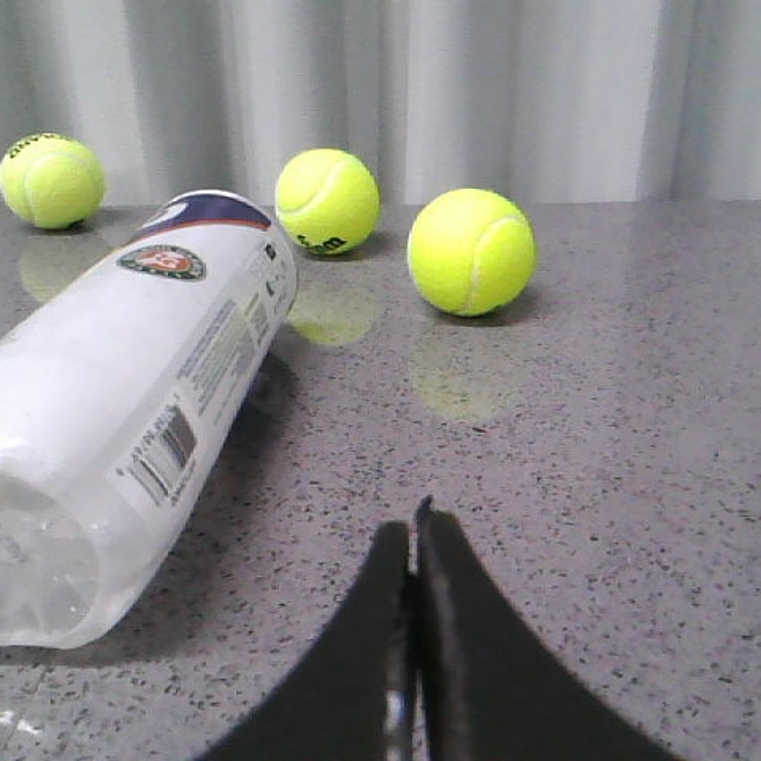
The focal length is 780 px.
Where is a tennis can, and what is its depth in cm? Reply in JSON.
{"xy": [107, 413], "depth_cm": 20.0}
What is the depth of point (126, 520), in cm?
19.1
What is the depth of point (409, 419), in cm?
32.1
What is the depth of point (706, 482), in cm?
28.1
